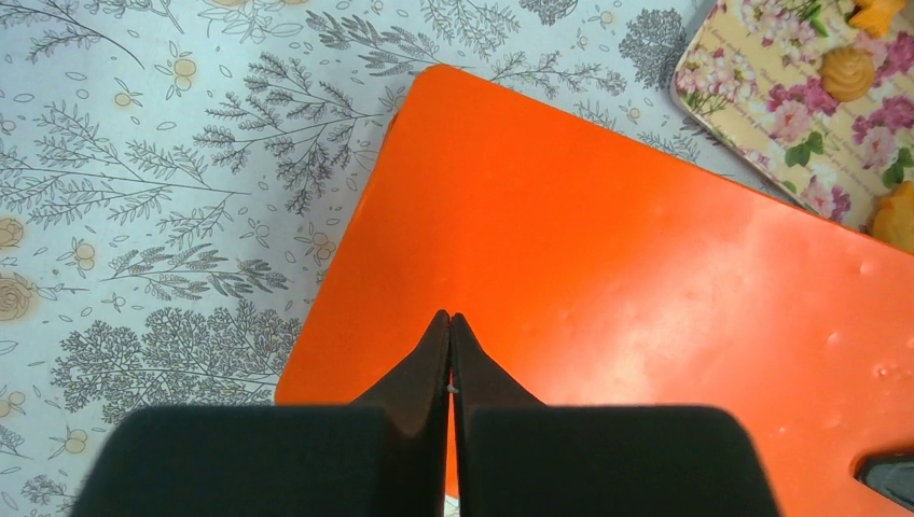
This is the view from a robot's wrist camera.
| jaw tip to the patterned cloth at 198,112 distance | 0.25 m. |
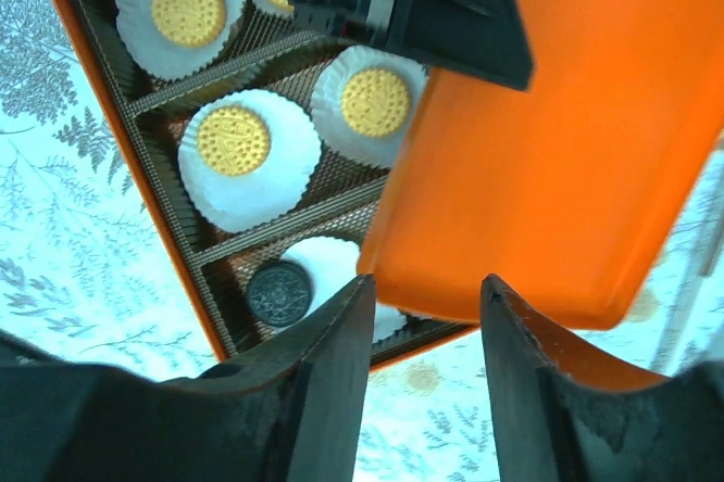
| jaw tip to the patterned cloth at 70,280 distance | 0.33 m. |
